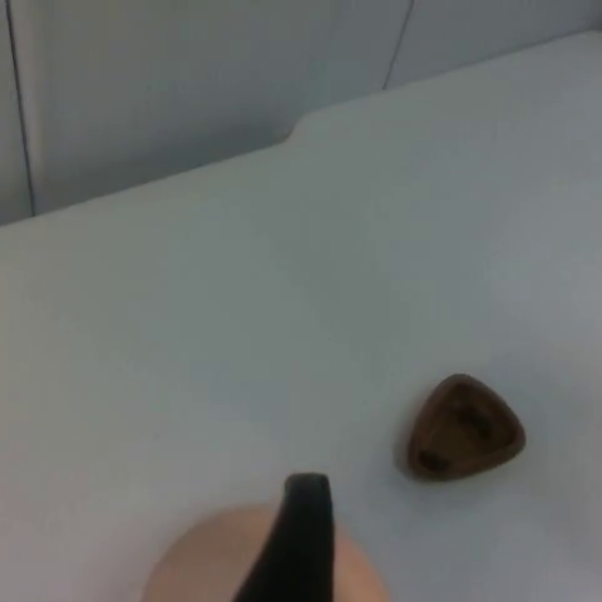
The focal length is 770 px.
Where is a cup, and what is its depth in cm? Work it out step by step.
Pixel: (464, 427)
Endpoints: (424, 404), (490, 470)
Size in the image = √((490 − 424)² + (470 − 404)²) = 93 px
True size ≈ 6.5 cm
Depth = focal length × true size / size in the image = 770 × 6.5 / 93 = 53.8 cm
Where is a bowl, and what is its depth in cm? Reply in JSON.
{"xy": [208, 566], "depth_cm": 47.1}
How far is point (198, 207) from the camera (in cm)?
69.9
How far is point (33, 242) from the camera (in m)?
0.644
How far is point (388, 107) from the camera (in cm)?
83.7
